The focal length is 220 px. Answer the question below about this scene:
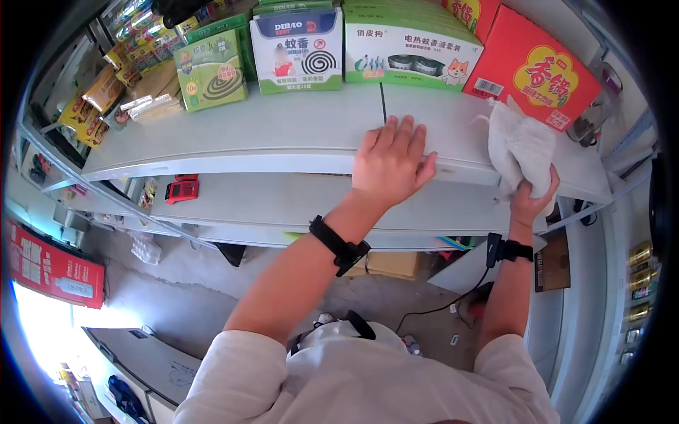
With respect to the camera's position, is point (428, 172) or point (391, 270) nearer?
point (428, 172)

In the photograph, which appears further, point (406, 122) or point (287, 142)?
point (287, 142)

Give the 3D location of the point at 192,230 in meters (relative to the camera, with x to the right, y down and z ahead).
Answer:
(-0.808, 0.122, 1.016)

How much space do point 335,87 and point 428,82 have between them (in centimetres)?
17.2

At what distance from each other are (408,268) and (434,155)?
1230 millimetres

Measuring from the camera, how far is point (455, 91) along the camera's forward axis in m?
0.33

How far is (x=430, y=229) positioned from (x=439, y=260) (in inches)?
22.59

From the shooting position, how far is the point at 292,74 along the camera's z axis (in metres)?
0.30

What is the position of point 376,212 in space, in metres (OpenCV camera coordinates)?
(0.054, 0.006, 0.291)

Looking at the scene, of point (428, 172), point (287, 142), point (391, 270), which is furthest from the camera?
point (391, 270)

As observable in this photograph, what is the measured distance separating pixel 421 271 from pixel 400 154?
1.38 m

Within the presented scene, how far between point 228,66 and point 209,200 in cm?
59.7

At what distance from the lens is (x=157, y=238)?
1.48 metres

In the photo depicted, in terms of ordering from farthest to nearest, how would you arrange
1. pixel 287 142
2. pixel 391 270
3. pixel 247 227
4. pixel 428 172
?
pixel 391 270
pixel 247 227
pixel 287 142
pixel 428 172

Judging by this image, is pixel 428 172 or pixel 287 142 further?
pixel 287 142

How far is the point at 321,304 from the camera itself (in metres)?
1.42

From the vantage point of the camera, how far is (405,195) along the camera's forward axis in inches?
11.31

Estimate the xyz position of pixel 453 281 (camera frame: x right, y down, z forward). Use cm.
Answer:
(86.7, 54.1, 137.6)

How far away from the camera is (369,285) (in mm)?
1472

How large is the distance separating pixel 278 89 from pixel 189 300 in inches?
70.63

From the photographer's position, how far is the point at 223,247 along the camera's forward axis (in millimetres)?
1279

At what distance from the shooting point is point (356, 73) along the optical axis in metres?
0.32

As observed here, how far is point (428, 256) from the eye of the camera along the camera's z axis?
1.42 metres
